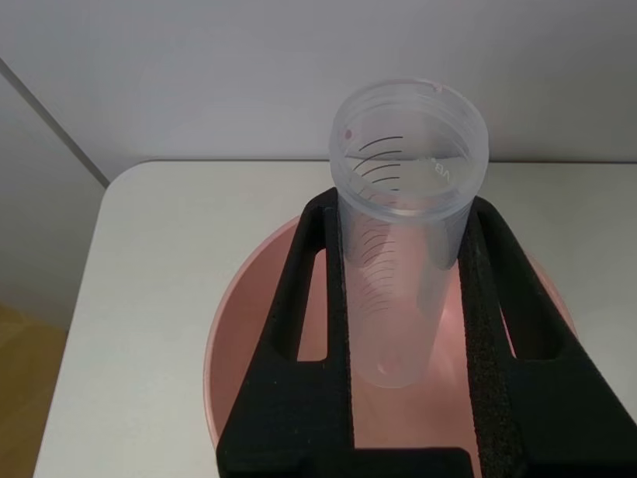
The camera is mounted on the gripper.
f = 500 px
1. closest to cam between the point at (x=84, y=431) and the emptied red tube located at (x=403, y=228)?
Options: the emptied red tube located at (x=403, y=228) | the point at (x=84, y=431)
the emptied red tube located at (x=403, y=228)
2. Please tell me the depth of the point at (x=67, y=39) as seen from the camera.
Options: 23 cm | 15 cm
23 cm
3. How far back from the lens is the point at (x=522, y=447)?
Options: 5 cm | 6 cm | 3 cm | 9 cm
6 cm
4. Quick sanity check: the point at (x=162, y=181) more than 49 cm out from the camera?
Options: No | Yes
No
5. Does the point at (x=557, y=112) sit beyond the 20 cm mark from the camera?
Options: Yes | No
Yes
